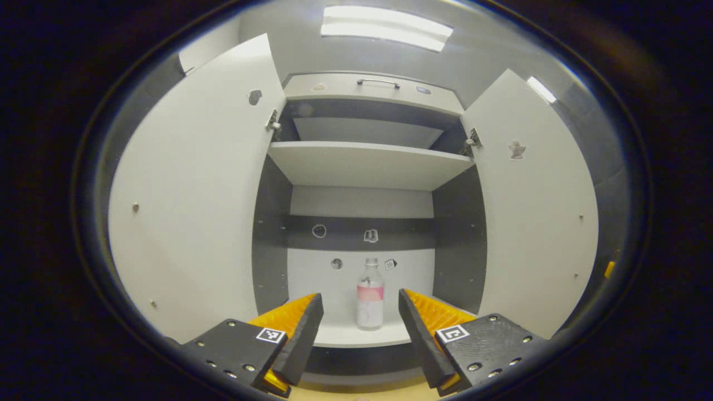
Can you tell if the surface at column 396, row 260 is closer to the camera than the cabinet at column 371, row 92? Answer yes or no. no
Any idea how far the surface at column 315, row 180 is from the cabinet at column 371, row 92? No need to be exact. 0.35 m
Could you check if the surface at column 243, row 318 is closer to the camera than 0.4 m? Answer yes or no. yes
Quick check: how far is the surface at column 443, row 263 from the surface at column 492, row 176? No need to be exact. 0.36 m
